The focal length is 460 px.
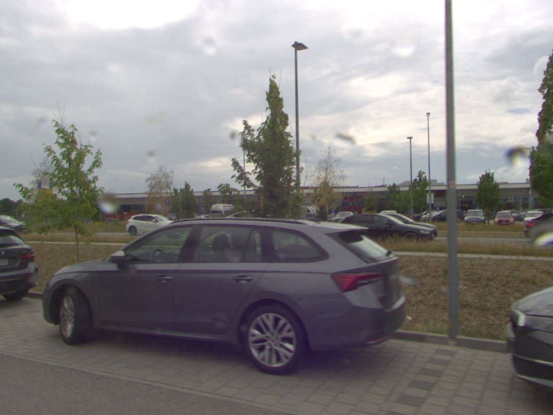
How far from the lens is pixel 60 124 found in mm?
14232

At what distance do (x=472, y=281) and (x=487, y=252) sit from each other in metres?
4.58

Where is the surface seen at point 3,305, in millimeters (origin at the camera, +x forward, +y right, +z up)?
(7978, -4812, -1654)

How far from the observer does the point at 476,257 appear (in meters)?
14.8

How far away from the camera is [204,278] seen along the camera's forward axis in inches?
185

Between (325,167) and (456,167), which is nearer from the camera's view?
(456,167)

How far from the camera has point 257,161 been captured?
38.0ft

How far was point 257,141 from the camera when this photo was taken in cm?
1220

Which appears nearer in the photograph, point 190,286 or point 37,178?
point 190,286

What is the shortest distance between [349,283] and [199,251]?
1.71m

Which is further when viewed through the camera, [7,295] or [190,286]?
[7,295]

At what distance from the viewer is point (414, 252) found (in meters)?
16.9

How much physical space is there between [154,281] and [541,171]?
15.5 meters

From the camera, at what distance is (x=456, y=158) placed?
587cm

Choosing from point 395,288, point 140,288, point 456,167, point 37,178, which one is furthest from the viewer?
point 37,178

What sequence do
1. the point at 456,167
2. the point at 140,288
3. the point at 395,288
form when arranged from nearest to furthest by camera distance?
the point at 395,288 → the point at 140,288 → the point at 456,167

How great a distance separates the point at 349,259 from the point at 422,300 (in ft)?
28.5

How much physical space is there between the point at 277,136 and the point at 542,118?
10492 mm

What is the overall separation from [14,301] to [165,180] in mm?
40734

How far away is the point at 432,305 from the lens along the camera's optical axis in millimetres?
11937

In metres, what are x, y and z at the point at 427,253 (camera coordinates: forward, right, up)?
(16.68, 5.44, -1.59)

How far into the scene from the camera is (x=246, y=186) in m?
11.4

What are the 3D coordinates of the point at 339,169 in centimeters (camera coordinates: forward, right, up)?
(4183, 568, 333)
